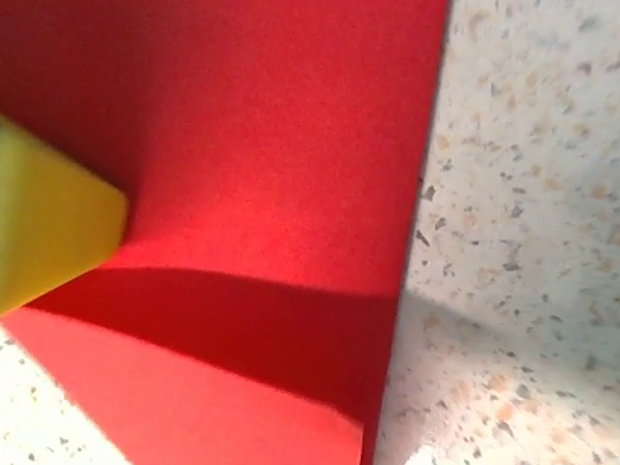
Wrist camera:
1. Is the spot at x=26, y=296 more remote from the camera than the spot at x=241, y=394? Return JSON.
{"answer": false}
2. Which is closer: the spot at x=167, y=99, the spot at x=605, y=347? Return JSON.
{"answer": "spot at x=605, y=347"}
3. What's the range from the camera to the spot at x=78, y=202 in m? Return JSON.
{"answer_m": 0.122}
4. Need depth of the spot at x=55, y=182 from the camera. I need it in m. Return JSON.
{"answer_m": 0.114}
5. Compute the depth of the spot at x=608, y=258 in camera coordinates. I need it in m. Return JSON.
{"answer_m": 0.115}
